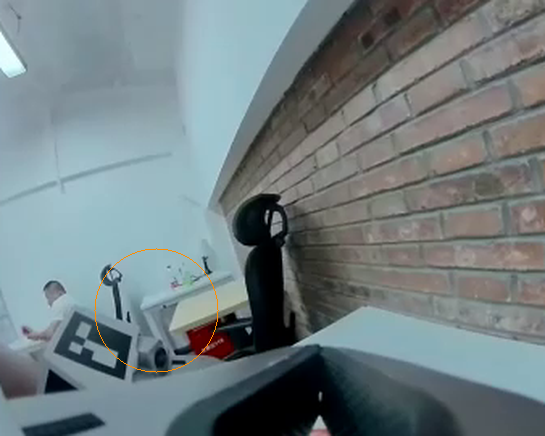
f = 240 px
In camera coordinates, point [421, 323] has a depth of 0.44 m.
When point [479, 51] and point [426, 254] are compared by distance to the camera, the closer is point [479, 51].
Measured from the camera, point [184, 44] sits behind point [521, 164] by 1.45 m.
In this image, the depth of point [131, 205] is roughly 2.27 m.
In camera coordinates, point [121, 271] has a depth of 2.14 m.
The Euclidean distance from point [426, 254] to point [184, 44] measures 2.11 m.
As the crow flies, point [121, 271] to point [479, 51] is 2.64 m.
